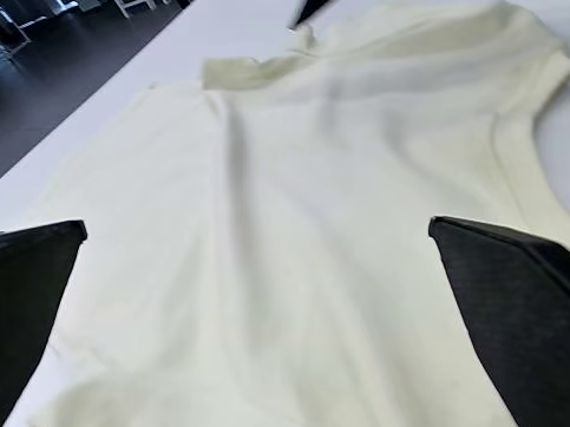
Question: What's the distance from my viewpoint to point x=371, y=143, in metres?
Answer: 0.256

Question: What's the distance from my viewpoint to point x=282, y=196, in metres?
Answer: 0.252

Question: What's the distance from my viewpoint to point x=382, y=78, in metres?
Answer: 0.294

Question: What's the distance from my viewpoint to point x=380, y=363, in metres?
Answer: 0.162

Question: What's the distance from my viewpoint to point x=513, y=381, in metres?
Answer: 0.068

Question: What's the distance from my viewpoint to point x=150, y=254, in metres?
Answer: 0.263

